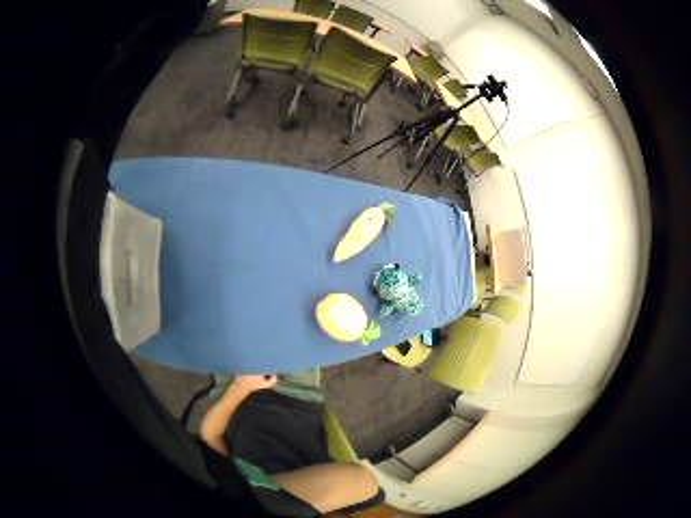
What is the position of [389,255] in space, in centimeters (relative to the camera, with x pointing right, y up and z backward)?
(10.9, -1.8, -44.7)

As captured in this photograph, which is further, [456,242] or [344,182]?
[456,242]

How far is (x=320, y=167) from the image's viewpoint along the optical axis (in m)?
1.161

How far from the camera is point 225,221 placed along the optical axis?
0.849 ft

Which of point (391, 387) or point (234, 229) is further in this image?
point (391, 387)

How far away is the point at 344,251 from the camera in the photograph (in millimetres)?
350

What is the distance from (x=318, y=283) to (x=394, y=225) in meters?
0.275

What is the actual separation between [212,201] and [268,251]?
15.4 cm

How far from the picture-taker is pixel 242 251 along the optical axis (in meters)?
0.271

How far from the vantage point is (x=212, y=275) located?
0.238 m

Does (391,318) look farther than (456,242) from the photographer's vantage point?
No

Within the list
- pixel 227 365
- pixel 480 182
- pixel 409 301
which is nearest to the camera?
pixel 227 365

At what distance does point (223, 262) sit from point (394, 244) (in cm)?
41.6

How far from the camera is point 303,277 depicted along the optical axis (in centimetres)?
32.4

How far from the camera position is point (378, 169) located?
142.5 cm

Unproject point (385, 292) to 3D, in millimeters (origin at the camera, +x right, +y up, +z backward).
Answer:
(82, -103, -376)

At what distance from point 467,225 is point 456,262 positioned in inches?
9.05

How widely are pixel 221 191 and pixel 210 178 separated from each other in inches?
1.66

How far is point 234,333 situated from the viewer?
24.2cm

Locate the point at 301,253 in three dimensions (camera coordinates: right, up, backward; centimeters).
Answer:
(-10.2, -0.9, -32.7)

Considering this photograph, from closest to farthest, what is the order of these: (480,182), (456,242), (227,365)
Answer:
1. (227,365)
2. (456,242)
3. (480,182)

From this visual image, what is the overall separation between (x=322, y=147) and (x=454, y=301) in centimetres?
137.0

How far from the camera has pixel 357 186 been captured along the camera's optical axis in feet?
1.368
